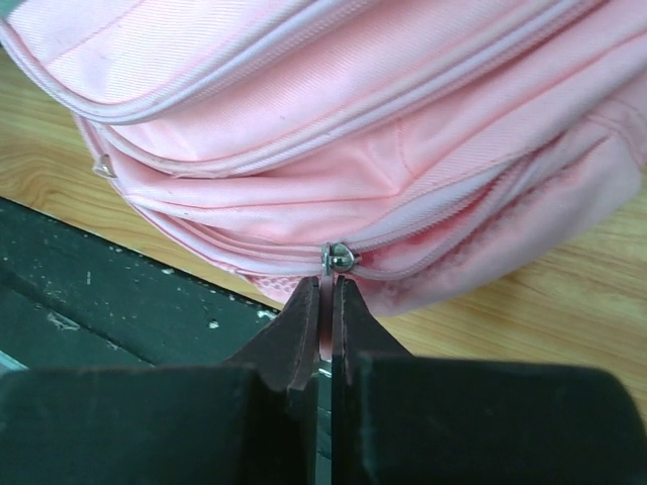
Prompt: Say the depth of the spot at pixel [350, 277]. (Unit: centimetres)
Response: about 16.0 centimetres

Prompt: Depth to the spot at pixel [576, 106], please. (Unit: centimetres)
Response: about 12.1 centimetres

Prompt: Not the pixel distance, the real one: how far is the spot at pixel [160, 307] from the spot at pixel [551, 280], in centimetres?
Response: about 21.2 centimetres

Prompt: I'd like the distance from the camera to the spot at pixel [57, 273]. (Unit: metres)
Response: about 0.302 metres

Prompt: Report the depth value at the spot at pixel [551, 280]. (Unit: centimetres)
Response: about 17.1 centimetres

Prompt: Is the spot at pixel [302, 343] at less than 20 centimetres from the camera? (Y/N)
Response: Y

